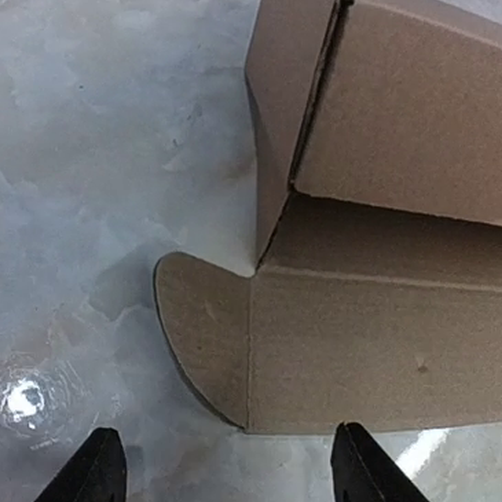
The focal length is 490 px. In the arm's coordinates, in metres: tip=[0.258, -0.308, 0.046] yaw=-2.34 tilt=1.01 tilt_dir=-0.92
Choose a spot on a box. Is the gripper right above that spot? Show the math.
Box: pixel (460, 175)
Spot straight below the gripper: (197, 452)
Gap right in the image ≈ 0.060 m
Gap up in the image ≈ 0.062 m
Image right, in the arm's axes = (cos(yaw), sin(yaw)) = (cos(-2.34), sin(-2.34)) = (-0.696, -0.718)
Image up, in the arm's axes = (-sin(yaw), cos(yaw)) = (0.718, -0.696)
Move = gap right × image right + gap up × image up = 0.060 × (-0.696, -0.718) + 0.062 × (0.718, -0.696) = (0.003, -0.086) m
New position = tip + move = (0.258, -0.308) + (0.003, -0.086) = (0.261, -0.394) m
Distance to move = √(0.003² + (-0.086)²) = 0.086 m
Lined up (within 0.02 m)? 0.086 ≥ 0.02, so no
